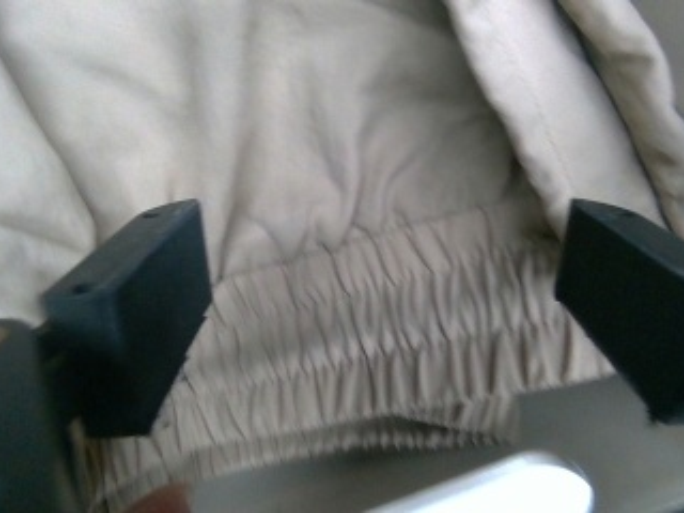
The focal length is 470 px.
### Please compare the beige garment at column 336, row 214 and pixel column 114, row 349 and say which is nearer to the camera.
pixel column 114, row 349

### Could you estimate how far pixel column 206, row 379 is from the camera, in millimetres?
151

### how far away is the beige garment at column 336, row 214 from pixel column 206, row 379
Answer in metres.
0.067

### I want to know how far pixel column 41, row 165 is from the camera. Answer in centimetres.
12.9

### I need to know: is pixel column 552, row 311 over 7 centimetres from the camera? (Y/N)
Y

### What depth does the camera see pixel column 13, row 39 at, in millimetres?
131

